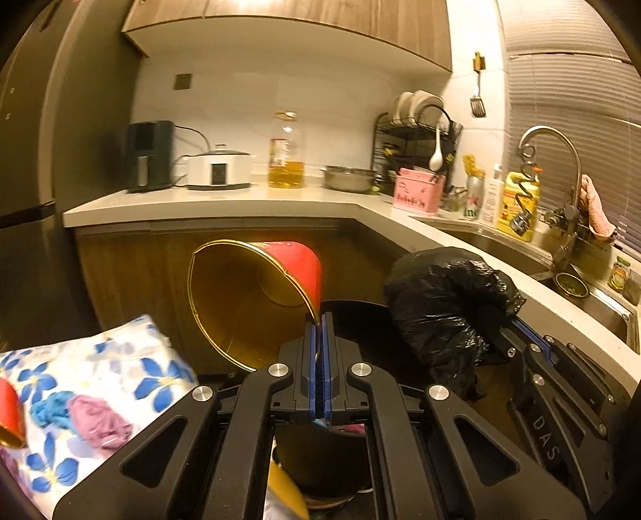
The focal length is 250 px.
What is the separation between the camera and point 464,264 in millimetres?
124

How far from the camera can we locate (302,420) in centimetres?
6.7

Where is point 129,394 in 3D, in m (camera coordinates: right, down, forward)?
(-0.248, 0.174, 0.216)

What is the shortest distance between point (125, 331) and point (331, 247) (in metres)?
0.633

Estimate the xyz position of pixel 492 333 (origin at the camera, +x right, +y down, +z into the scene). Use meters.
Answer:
(0.097, 0.040, 0.110)

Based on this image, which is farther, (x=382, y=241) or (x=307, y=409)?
(x=382, y=241)

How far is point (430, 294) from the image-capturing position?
13.6 centimetres

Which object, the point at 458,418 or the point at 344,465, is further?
the point at 344,465

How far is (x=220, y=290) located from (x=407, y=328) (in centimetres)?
12.2

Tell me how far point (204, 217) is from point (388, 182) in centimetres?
92.0

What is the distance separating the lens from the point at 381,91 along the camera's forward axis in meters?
1.132

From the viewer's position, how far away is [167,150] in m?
0.830

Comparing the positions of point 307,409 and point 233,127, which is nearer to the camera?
point 307,409

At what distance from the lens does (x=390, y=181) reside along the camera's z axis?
3.890 ft

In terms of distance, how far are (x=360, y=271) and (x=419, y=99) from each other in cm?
79.6

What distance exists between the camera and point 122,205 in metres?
0.549

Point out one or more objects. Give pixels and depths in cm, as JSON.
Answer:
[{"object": "flowered table", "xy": [120, 372], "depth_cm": 24.2}, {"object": "red paper cup", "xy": [257, 296], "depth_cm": 16.9}, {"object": "black trash bin", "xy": [361, 320], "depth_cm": 36.6}]

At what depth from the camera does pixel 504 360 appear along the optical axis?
101 mm
